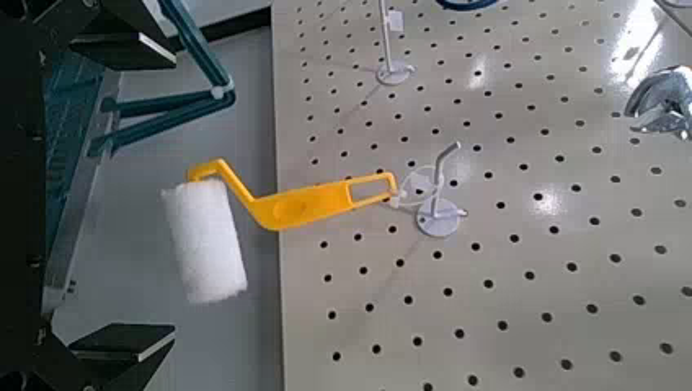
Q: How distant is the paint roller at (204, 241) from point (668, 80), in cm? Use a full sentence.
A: From point (668, 80) to the paint roller at (204, 241) it is 27.7 centimeters.
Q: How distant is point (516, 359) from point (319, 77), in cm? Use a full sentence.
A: From point (319, 77) to point (516, 359) it is 32.6 centimeters.
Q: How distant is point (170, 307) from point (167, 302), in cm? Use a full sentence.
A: From point (167, 302) to point (170, 307) it is 0.7 centimeters.
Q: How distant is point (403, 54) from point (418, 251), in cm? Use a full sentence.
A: From point (418, 251) to point (403, 54) it is 22.7 centimeters.
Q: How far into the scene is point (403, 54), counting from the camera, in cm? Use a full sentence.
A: In camera coordinates, point (403, 54) has a depth of 38.3 centimeters.
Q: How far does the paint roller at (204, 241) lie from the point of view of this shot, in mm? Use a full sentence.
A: Looking through the camera, the paint roller at (204, 241) is about 228 millimeters away.
